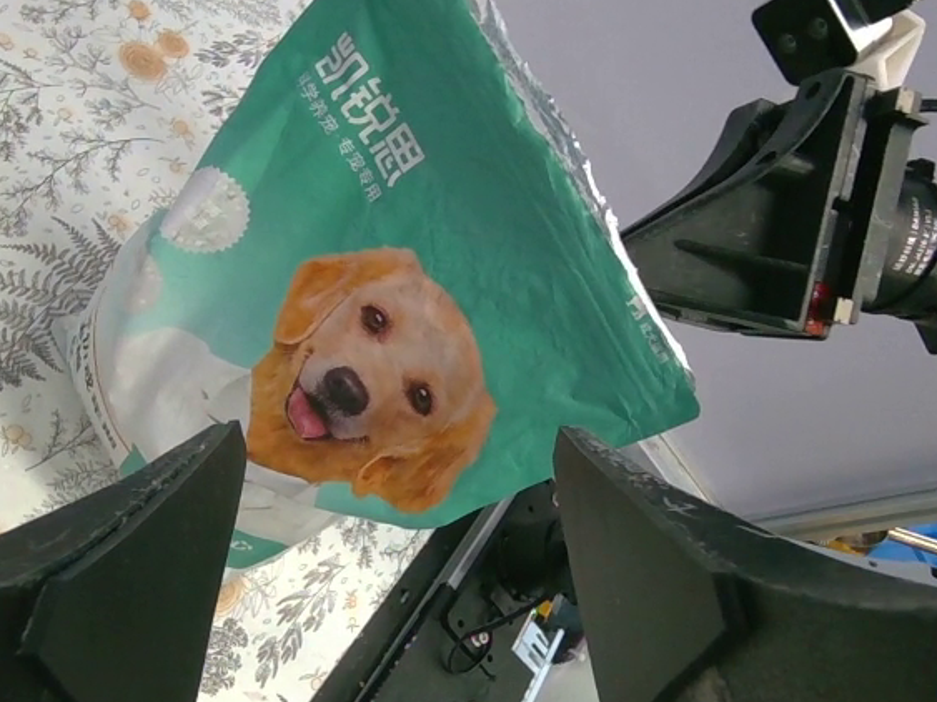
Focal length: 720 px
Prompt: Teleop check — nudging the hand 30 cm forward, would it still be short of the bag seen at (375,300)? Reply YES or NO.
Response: NO

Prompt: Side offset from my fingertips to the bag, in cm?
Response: My estimate is 1 cm left.

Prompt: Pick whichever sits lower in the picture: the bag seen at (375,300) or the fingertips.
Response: The fingertips are lower in the picture.

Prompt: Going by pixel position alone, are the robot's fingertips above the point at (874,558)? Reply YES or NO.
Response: YES.

